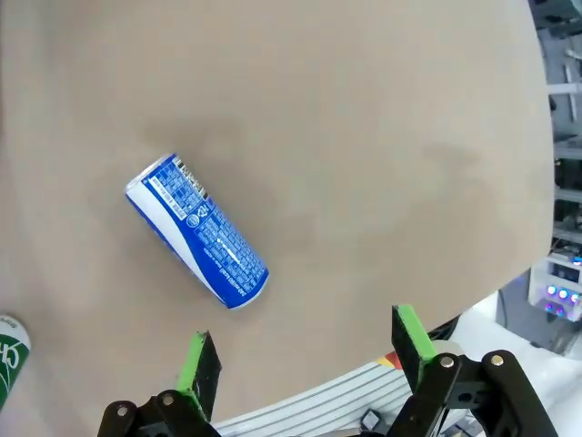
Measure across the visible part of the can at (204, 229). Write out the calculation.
Actual size ≈ 5.1 cm
Opposite edges: (175, 253), (224, 214)
Apparent size = √((224 - 175)² + (253 - 214)²) = 63 px
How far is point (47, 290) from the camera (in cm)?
23.6
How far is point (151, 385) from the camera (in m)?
0.290
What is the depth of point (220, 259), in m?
0.255
